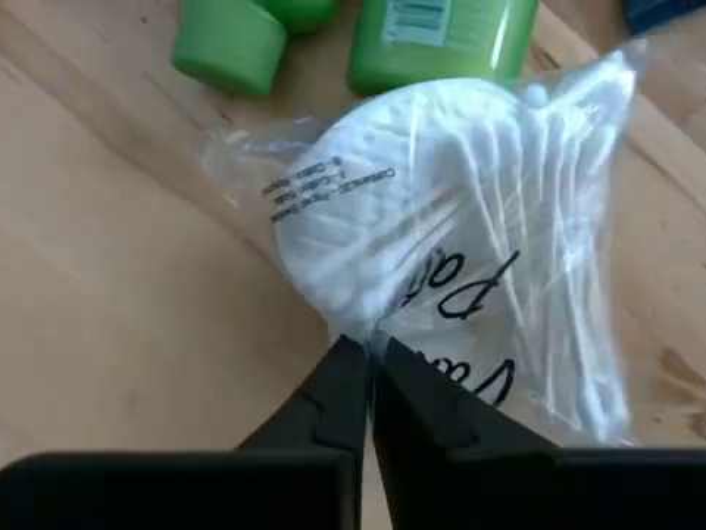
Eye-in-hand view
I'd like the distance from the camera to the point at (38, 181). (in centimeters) 12.0 centimeters
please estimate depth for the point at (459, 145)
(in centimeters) 10.5 centimeters
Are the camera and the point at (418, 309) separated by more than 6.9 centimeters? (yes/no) Yes
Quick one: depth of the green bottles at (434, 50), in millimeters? 101 millimeters
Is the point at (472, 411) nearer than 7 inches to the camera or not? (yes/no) Yes
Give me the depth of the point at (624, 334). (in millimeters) 138 millimeters
